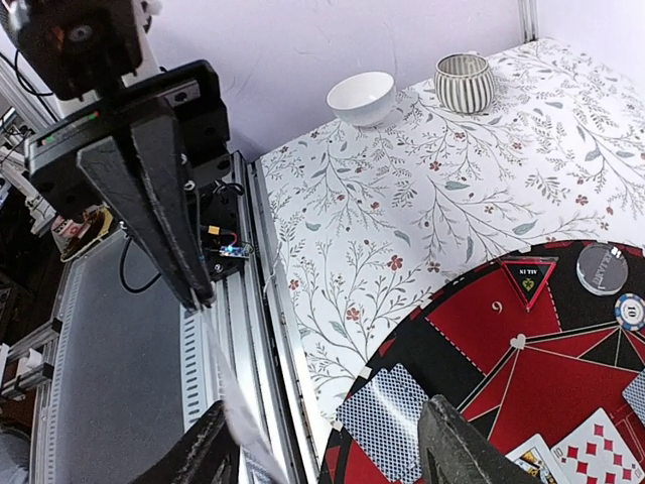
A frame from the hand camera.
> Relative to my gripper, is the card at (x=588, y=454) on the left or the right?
right
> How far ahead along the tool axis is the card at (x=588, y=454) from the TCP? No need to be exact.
approximately 3 centimeters
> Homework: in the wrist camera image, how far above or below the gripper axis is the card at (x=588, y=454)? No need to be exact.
16 centimeters down
